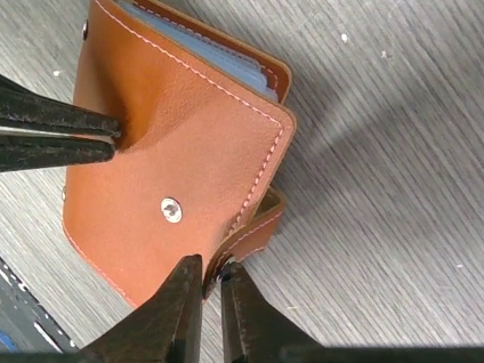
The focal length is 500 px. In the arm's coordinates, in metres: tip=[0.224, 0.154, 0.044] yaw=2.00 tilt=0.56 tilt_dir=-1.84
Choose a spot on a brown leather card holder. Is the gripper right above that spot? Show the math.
Brown leather card holder: pixel (180, 199)
Going straight down, the gripper lands at: (257, 212)
Error right in the image ~ -0.016 m
Error up in the image ~ 0.015 m
Image right, in the arm's axes = (cos(yaw), sin(yaw)) = (cos(2.00), sin(2.00)) = (-0.416, 0.909)
Image up, in the arm's axes = (-sin(yaw), cos(yaw)) = (-0.909, -0.416)
Move = error right * image right + error up * image up = -0.016 * (-0.416, 0.909) + 0.015 * (-0.909, -0.416) = (-0.007, -0.021) m
Target = tip + move = (0.224, 0.154) + (-0.007, -0.021) = (0.217, 0.133) m
Length of the move = sqrt((-0.007)**2 + (-0.021)**2) = 0.022 m
Lined up (within 0.02 m)? 0.022 >= 0.02, so no
